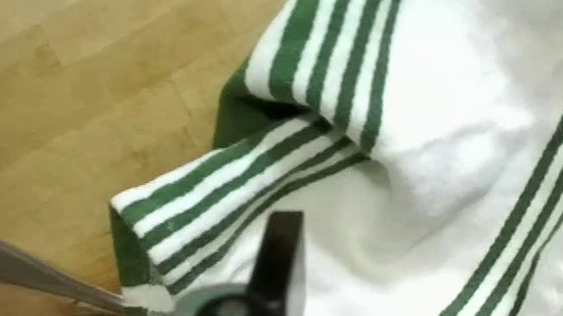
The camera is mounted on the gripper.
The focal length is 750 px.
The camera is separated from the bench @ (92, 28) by 34 cm.
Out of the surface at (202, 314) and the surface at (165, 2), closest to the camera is the surface at (202, 314).
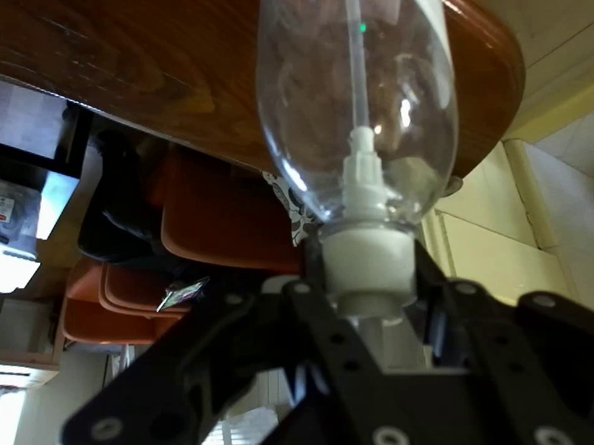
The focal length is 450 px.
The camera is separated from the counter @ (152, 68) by 39 cm.
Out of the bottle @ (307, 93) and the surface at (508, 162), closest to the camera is the bottle @ (307, 93).
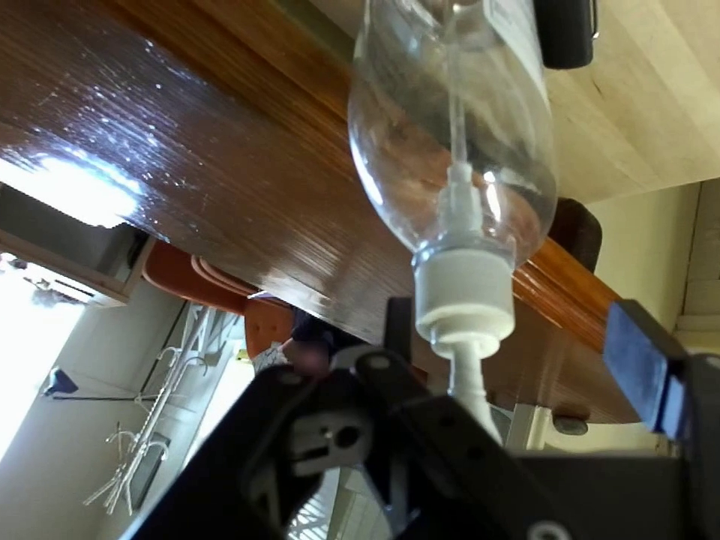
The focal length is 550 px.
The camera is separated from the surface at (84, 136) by 32 cm.
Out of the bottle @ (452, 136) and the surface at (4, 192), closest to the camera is the bottle @ (452, 136).
